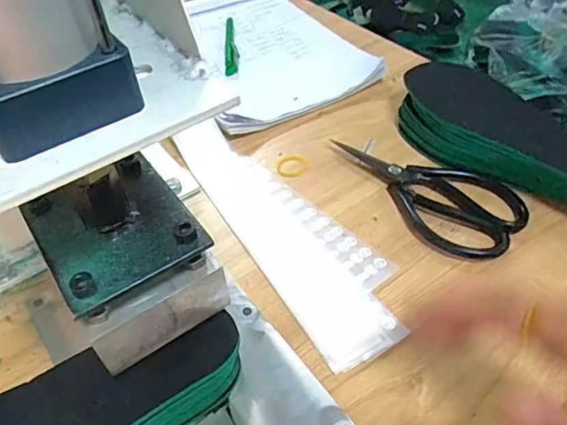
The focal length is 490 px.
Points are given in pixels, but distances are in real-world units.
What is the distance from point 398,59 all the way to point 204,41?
0.845ft

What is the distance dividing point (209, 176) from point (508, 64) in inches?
61.66

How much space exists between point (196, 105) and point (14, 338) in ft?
0.88

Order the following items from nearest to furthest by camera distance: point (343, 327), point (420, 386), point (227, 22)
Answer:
point (420, 386) → point (343, 327) → point (227, 22)

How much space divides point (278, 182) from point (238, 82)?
185 mm

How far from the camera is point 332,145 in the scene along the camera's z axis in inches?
20.11

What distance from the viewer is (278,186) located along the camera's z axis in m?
0.48

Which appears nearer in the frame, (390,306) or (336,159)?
(390,306)

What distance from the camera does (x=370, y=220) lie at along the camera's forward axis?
17.36 inches

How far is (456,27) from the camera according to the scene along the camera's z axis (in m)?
2.19

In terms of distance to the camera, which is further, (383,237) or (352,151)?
(352,151)

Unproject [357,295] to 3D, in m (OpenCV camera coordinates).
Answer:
(0.058, 0.065, 0.386)

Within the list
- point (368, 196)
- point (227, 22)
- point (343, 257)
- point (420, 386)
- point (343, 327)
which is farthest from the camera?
point (227, 22)

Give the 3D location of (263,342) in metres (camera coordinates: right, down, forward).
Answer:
(-0.014, 0.094, 0.357)

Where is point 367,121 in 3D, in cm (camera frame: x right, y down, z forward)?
(9.0, -9.8, 53.1)

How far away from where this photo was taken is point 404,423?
31.6 cm

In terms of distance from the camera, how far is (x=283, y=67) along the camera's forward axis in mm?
610

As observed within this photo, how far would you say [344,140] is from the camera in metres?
0.52

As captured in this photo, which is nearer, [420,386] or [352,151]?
[420,386]

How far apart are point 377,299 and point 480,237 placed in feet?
0.36

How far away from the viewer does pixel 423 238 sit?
1.376ft

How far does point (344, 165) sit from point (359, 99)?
104mm

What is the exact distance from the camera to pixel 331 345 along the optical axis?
1.164 feet
